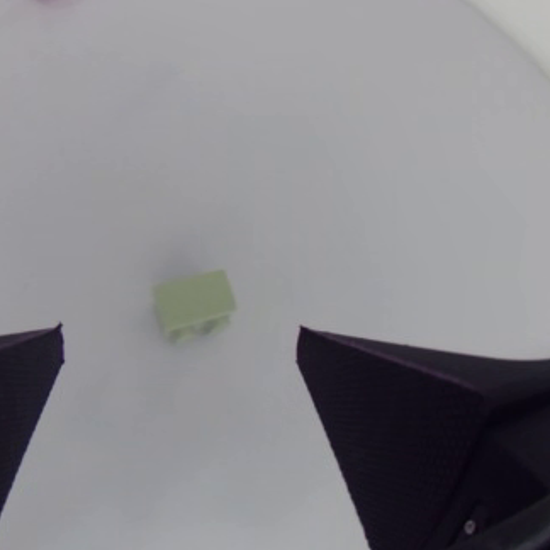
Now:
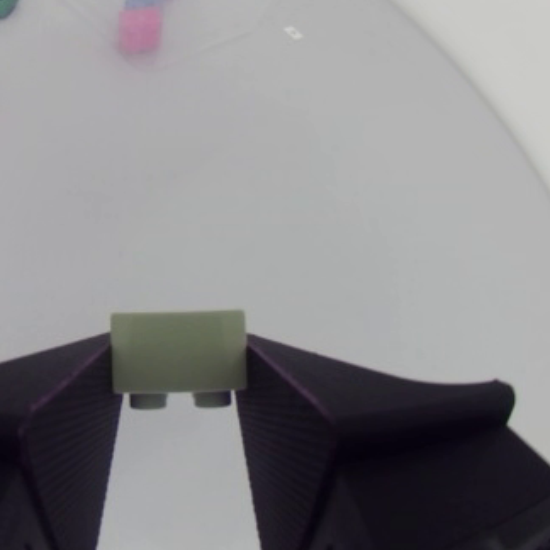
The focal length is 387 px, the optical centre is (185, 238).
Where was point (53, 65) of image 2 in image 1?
out of view
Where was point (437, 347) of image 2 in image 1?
[433, 180]
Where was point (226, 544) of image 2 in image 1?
[252, 442]
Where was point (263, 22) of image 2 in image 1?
out of view
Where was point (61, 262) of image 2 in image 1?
[9, 174]
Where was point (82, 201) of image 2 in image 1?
[20, 118]
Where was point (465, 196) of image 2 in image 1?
[419, 43]
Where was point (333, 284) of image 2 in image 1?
[293, 132]
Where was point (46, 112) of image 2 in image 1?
out of view
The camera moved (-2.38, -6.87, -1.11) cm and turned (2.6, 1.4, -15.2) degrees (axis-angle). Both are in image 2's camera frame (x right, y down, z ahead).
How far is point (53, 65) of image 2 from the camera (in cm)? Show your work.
Match in image 1: out of view, so can't triangulate
Estimated depth ≈ 27.4 cm
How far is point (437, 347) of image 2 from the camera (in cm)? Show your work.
Match in image 1: (433, 180)
Lens distortion: too large to triangulate
Estimated depth ≈ 24.8 cm
